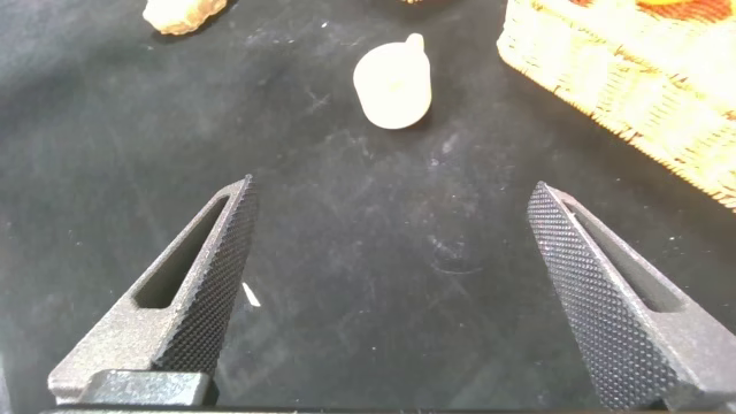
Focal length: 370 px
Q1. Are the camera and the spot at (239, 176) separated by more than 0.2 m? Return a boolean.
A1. True

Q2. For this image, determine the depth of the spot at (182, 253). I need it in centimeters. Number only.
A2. 10

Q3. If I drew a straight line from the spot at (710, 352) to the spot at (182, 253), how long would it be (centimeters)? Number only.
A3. 12

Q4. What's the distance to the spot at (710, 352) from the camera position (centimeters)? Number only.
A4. 7

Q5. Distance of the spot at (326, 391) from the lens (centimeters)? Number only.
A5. 23

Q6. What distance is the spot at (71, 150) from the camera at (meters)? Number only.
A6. 0.37

